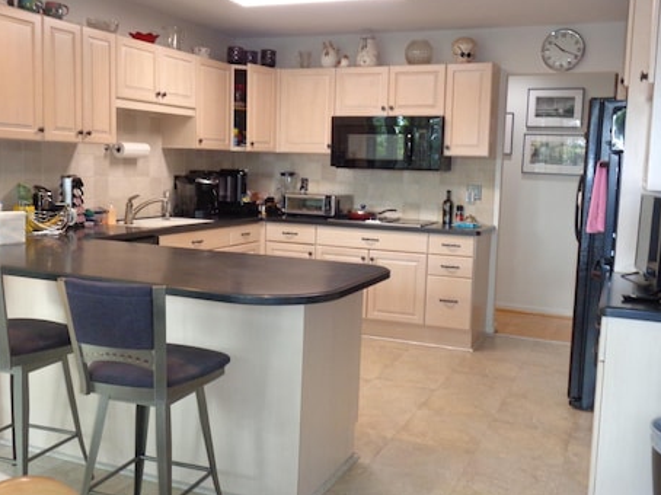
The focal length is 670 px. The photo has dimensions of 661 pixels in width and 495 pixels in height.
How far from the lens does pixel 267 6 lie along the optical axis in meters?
4.71

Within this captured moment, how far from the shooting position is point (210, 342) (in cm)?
268

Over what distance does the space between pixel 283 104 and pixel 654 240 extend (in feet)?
12.1

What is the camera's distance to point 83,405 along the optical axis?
298 centimetres

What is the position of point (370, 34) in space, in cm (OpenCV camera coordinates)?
(34, -179, 560)

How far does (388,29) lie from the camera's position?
5520 millimetres

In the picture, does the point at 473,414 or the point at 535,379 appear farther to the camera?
the point at 535,379

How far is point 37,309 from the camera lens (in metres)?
3.01

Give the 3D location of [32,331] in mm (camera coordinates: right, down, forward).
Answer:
(-1142, 321, 2574)

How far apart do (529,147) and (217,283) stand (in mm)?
4647

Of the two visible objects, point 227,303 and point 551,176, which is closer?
point 227,303

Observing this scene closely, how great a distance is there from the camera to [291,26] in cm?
552

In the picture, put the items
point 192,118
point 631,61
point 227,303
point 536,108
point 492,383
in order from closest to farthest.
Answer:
point 227,303, point 631,61, point 492,383, point 192,118, point 536,108

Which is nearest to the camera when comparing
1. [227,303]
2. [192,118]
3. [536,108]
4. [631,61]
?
[227,303]

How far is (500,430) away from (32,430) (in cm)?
230

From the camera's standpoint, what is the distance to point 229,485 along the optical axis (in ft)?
8.78

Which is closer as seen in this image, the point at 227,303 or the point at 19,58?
the point at 227,303

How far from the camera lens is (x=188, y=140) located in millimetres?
5113

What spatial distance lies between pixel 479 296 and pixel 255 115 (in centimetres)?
234

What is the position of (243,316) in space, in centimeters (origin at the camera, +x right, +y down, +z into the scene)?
(-34, 27, 260)

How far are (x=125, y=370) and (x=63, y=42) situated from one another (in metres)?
2.48

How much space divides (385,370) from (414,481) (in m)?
1.59

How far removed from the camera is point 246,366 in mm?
2598
